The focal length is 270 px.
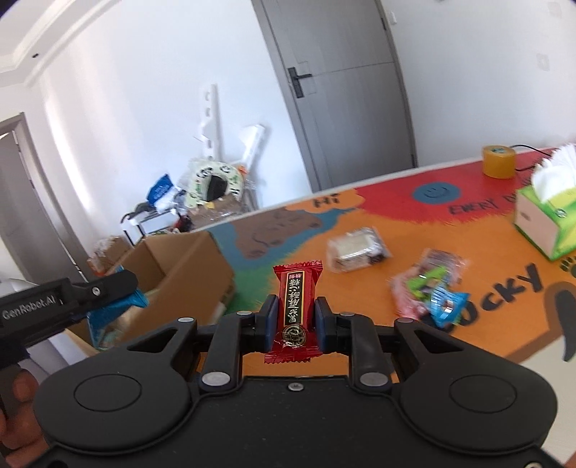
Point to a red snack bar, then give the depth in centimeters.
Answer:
(296,310), 12.1 centimeters

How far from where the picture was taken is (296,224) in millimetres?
502

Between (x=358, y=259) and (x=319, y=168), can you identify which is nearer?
(x=358, y=259)

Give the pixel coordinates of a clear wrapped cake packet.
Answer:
(356, 248)

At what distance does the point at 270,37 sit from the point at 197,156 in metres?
1.045

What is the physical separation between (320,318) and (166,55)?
2174mm

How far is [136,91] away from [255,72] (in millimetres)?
956

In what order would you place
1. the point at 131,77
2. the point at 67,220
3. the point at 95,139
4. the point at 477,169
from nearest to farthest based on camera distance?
1. the point at 477,169
2. the point at 131,77
3. the point at 95,139
4. the point at 67,220

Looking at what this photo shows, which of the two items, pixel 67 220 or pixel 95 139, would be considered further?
pixel 67 220

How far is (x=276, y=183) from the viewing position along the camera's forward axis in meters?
2.032

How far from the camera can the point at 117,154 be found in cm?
186.8

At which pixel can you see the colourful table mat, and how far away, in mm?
(468, 245), 313 mm

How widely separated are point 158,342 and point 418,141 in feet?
6.772

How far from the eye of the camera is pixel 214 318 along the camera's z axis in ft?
1.038

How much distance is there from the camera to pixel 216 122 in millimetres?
1737

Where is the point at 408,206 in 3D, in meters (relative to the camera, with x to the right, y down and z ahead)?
(0.199, -0.055, 0.441)

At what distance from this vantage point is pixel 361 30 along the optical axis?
1.430 m

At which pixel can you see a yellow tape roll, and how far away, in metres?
[498, 162], 0.411 metres

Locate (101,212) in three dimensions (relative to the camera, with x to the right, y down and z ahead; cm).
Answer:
(-190.4, -24.7, 215.2)

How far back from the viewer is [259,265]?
0.424 meters

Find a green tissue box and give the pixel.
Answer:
(544, 223)

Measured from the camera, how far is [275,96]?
1702mm
